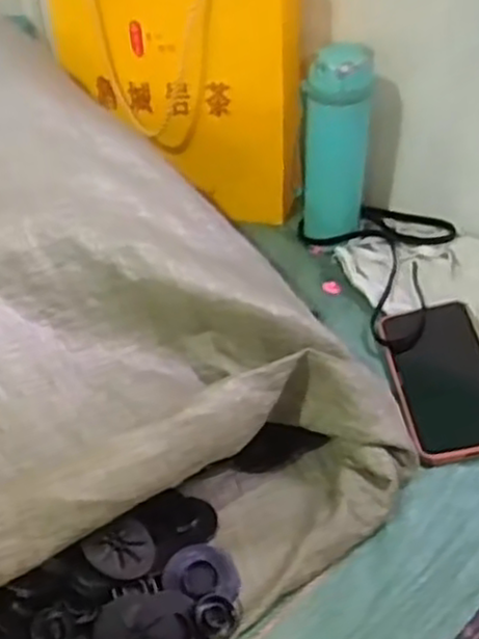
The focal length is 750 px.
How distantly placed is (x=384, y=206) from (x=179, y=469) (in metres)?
0.456

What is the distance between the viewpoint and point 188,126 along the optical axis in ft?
2.609

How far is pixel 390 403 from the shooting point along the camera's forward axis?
544mm

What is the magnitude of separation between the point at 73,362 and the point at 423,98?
416mm

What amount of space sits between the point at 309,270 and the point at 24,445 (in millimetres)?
352

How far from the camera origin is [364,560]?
50.1 cm

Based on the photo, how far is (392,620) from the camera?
0.464 meters

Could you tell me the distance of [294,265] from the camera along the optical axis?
0.769 meters

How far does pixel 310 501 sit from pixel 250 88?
413 millimetres

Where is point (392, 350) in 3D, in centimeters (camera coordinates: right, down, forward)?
(12.9, 3.0, 65.5)

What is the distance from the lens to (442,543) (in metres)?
0.515

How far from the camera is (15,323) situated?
550mm

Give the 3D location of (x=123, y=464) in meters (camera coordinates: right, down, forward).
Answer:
(-0.072, 0.091, 0.452)

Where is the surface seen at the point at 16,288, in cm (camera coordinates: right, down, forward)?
(-16.5, -2.1, 55.3)

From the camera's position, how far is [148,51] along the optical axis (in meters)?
0.758

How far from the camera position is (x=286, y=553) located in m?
0.486
